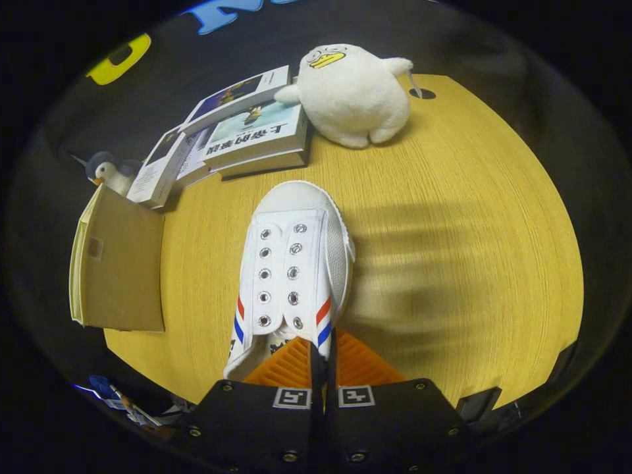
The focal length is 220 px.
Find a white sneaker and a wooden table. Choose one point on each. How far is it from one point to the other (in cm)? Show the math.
White sneaker: at (295, 263), depth ≈ 12.9 cm
Wooden table: at (456, 263), depth ≈ 21.0 cm
Difference across the image ≈ 16.4 cm
Depth difference = 21.0 - 12.9 = 8.1 cm
Total distance = √(difference across the image² + depth difference²) = √(16.4² + 8.1²) = 18.3 cm
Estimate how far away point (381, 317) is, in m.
0.21
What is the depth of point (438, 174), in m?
0.25
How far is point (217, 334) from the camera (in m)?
0.25
